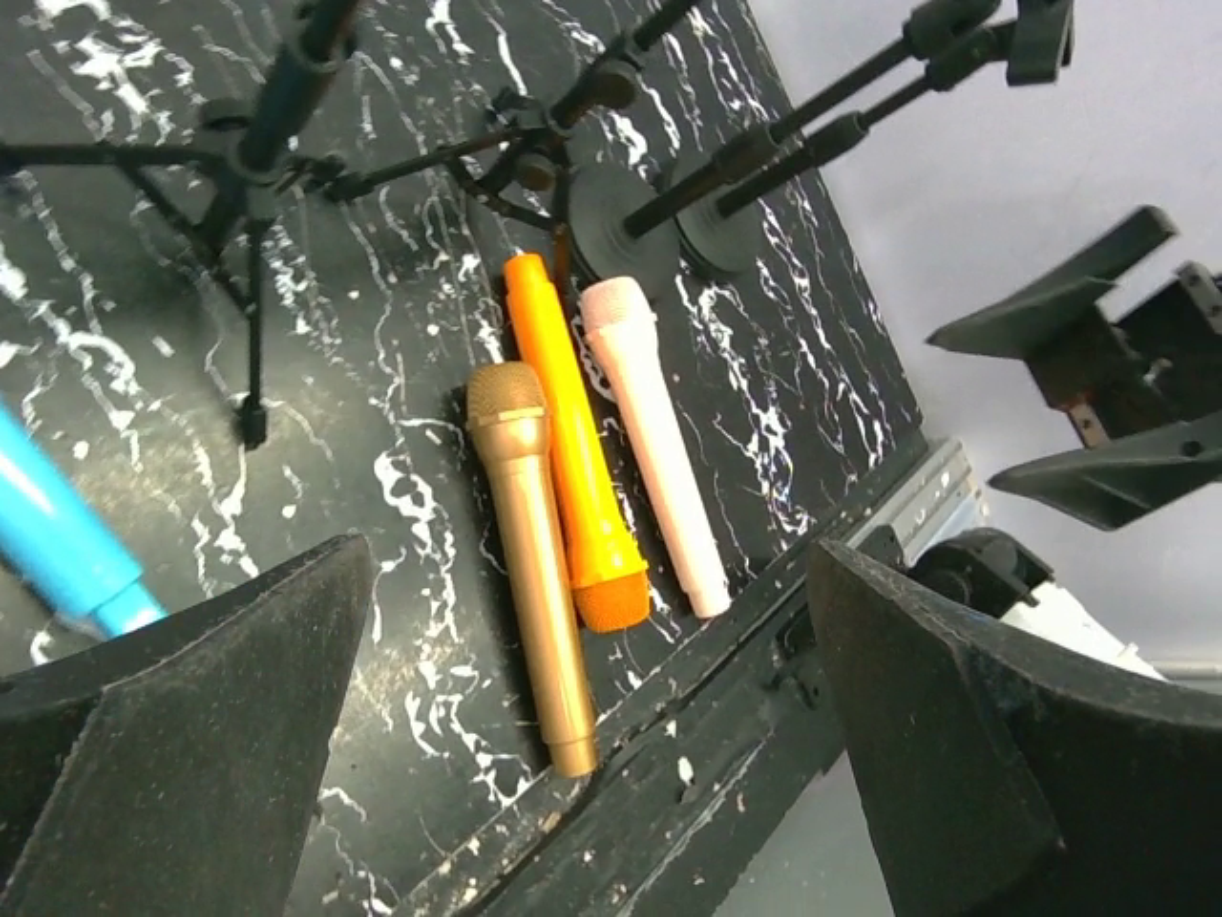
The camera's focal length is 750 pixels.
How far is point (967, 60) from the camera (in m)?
0.443
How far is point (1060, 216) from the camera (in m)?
0.652
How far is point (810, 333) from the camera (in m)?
0.686
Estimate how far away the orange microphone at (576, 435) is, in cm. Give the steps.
Real span ≈ 23.3 cm
Endpoints: (535, 254), (620, 628)
Span in the image = √((620 − 535)² + (628 − 254)²) = 384 px
Depth = focal length × real span ÷ span in the image = 750 × 23.3 ÷ 384 = 45.5 cm
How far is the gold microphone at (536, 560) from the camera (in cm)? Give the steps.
Real span ≈ 23.0 cm
Endpoints: (497, 366), (579, 774)
Span in the image = √((579 − 497)² + (774 − 366)²) = 416 px
Depth = focal length × real span ÷ span in the image = 750 × 23.0 ÷ 416 = 41.5 cm
